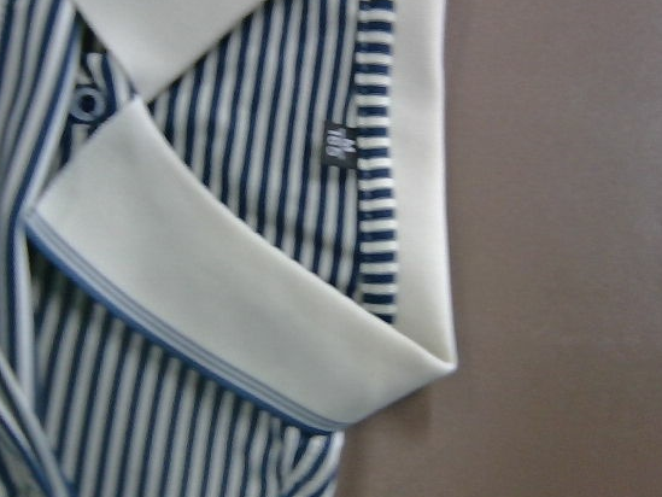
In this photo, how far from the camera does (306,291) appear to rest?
16.6 cm

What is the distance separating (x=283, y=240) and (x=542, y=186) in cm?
9.6

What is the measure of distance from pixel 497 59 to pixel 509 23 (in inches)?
0.56

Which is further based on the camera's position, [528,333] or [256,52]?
[528,333]

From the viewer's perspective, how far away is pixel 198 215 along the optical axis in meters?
0.163

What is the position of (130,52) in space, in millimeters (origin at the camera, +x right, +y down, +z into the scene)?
(-58, -56, 159)

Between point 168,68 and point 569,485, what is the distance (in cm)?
19.7

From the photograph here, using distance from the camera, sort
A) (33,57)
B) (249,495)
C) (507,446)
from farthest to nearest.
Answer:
1. (507,446)
2. (249,495)
3. (33,57)

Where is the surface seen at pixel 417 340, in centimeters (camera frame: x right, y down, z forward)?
(2.7, 2.9, 17.6)

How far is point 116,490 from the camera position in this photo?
0.162 meters

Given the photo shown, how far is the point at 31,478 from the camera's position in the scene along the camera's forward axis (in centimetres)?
15.4

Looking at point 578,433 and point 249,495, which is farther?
point 578,433

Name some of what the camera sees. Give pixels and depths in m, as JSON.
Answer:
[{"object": "collar", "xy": [221, 296], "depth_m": 0.163}]

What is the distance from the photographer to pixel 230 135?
0.554ft

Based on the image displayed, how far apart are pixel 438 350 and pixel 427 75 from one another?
88mm

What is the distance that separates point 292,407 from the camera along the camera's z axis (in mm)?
167

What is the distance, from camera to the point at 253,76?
0.172m

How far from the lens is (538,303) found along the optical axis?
200mm
